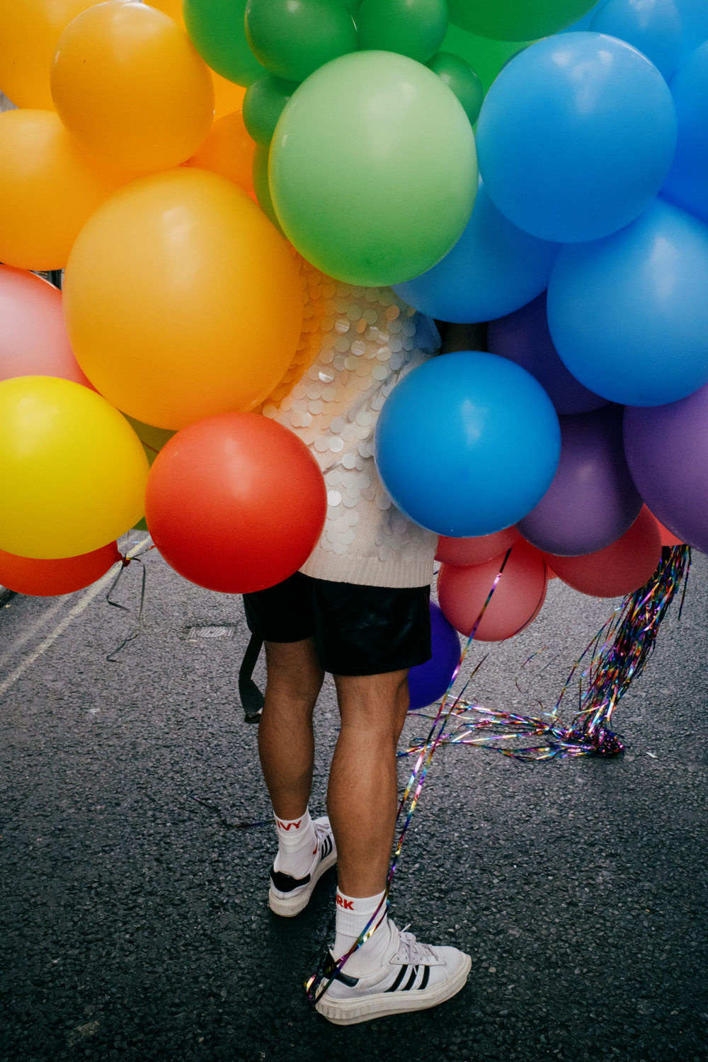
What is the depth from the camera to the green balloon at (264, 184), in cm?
105.2
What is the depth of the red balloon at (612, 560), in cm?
147.6
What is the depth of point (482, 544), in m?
1.46
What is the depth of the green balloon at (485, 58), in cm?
104.3
